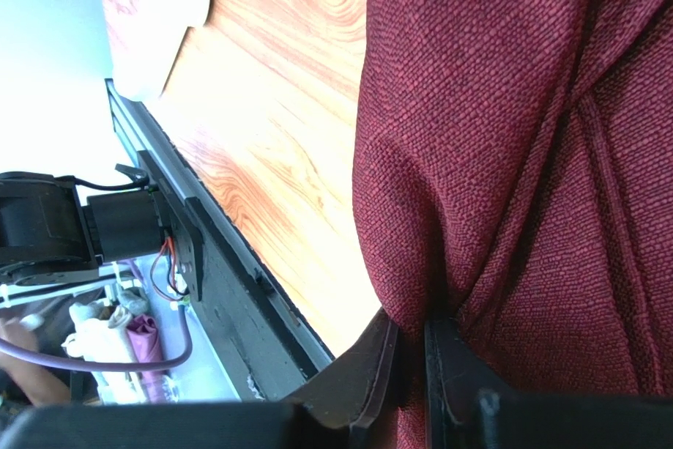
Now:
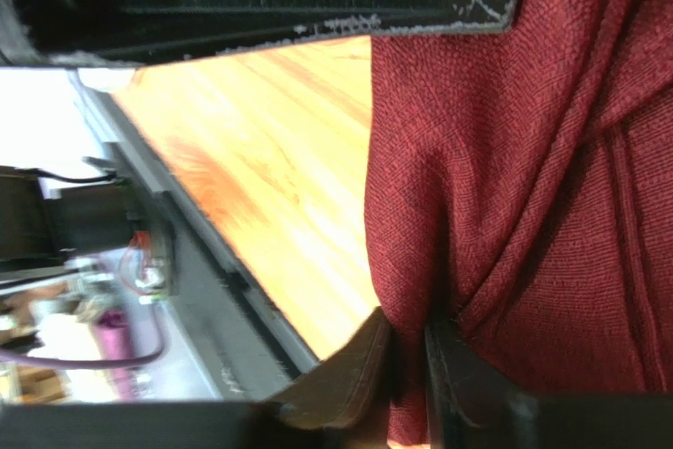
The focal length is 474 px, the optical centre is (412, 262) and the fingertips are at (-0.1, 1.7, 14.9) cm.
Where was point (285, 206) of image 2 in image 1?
[308, 210]
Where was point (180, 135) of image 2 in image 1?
[206, 140]
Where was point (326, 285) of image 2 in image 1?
[349, 290]
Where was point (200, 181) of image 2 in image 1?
[226, 186]
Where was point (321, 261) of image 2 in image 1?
[343, 266]
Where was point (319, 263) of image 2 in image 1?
[341, 267]
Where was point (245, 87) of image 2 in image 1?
[269, 89]
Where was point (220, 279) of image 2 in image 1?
[245, 285]
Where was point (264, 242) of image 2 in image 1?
[288, 247]
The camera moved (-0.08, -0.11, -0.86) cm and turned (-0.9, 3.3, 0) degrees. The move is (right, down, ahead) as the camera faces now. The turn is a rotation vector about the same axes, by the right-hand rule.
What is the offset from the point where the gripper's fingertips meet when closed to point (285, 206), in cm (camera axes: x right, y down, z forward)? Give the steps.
In image 1: (308, 210)
Lens distortion: small
Corrected for the turn = (308, 210) rotated by (0.9, -3.3, 0) degrees = (279, 202)
Shift in x = 279 - 285 = -6 px, too small to triangulate
Depth: about 22.8 cm
Right of the camera = (x - centre x) * depth / focal length = (285 - 412) * 22.8 / 474 = -6.1 cm
Down from the camera = (y - centre y) * depth / focal length = (206 - 262) * 22.8 / 474 = -2.7 cm
From the fingertips = (right, down, depth) - fingertips = (-6.1, -2.7, 22.8) - (-0.1, 1.7, 14.9) = (-6.0, -4.4, 7.9) cm
Would the fingertips close on that exact spot? no
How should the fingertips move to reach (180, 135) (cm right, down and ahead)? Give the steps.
In image 1: (206, 140)
Lens distortion: small
Corrected for the turn = (206, 140) rotated by (0.9, -3.3, 0) degrees = (172, 129)
Shift in x = 172 - 180 = -8 px, too small to triangulate
Depth: about 33.0 cm
Right of the camera: about -16.3 cm
Down from the camera: about -8.9 cm
From the fingertips = (right, down, depth) - fingertips = (-16.3, -8.9, 33.0) - (-0.1, 1.7, 14.9) = (-16.2, -10.6, 18.1) cm
Would the fingertips close on that exact spot? no
